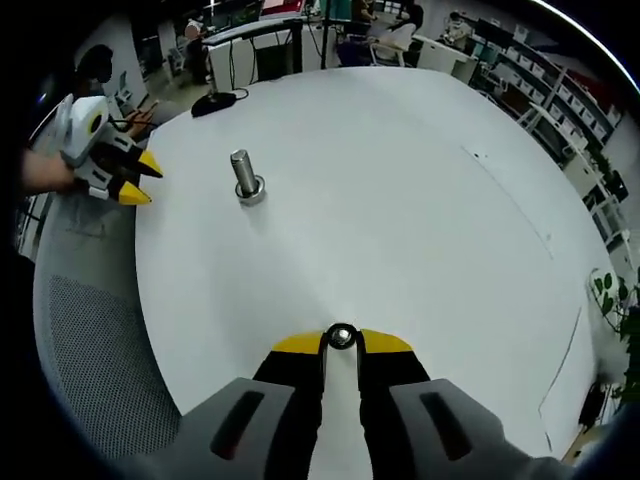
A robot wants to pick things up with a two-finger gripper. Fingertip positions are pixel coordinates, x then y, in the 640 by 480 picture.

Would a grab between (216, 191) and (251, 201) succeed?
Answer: No

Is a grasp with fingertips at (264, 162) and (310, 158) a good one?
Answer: No

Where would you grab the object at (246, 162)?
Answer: [[228, 181], [263, 170]]

